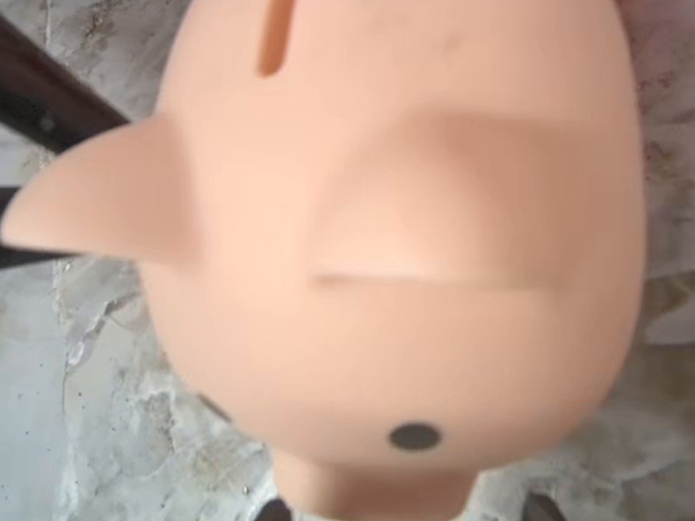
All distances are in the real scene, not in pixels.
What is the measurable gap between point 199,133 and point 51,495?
0.605 ft

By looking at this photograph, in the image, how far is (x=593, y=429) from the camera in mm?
145

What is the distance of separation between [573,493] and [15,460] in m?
0.201

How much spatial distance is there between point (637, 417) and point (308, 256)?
4.12 inches

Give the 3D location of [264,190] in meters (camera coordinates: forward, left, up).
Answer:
(0.081, 0.011, 0.009)

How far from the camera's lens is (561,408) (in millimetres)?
85

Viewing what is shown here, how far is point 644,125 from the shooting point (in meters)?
0.154

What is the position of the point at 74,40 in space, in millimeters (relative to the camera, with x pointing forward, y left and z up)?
(296, 132, 102)

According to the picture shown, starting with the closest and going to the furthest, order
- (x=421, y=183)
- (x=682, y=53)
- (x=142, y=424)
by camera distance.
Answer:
(x=421, y=183)
(x=682, y=53)
(x=142, y=424)

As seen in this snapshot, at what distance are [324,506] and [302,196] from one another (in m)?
0.054

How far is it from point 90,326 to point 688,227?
21.0 cm

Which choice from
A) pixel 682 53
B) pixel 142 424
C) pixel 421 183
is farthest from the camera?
pixel 142 424

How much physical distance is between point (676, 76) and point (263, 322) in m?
0.135

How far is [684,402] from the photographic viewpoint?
13.6 cm

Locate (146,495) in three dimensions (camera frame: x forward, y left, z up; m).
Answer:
(0.208, 0.063, -0.069)

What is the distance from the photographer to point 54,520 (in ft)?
0.738

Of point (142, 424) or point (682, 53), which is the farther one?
point (142, 424)

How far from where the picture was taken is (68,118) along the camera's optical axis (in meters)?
0.126

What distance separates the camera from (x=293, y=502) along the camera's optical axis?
10.8 centimetres

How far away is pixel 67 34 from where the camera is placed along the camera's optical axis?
0.300m

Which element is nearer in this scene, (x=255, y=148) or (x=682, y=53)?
(x=255, y=148)

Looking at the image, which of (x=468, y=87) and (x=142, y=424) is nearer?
(x=468, y=87)

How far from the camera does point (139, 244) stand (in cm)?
9.3
